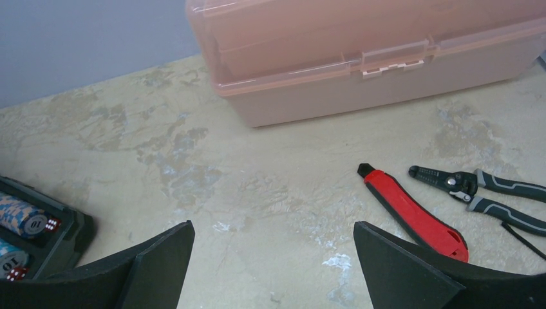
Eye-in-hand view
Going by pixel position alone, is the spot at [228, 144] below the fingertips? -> No.
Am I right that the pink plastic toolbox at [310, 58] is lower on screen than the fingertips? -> No.
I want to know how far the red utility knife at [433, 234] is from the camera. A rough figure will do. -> Approximately 310 mm.
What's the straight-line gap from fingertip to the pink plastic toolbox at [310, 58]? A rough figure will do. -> The fingertips are 235 mm from the pink plastic toolbox.
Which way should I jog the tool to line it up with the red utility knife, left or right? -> Right, I think.
